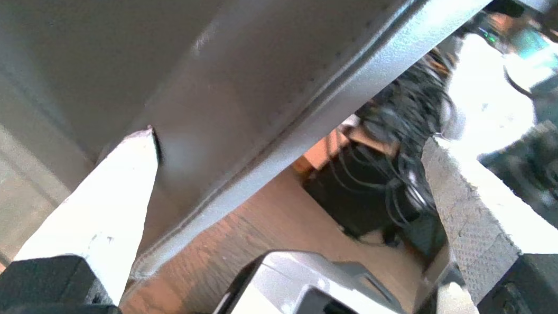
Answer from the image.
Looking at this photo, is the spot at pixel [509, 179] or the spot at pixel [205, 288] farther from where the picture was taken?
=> The spot at pixel [509, 179]
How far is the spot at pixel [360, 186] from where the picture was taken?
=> 38.7 in
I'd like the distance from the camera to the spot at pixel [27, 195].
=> 25.3 in
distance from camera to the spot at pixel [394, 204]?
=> 37.5 in
